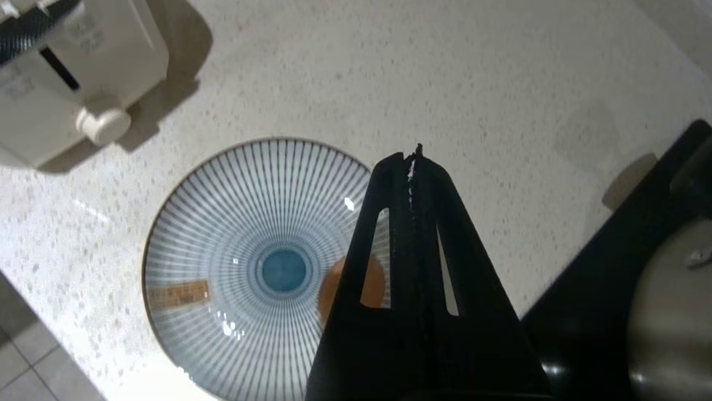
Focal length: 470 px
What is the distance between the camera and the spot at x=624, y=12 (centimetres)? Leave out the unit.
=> 41.6
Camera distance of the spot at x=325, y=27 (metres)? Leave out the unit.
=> 0.377
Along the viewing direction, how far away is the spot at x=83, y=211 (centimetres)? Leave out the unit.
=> 31.9
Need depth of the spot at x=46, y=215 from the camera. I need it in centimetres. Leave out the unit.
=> 31.3
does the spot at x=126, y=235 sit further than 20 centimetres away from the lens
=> Yes.
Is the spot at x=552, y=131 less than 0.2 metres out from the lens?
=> No.
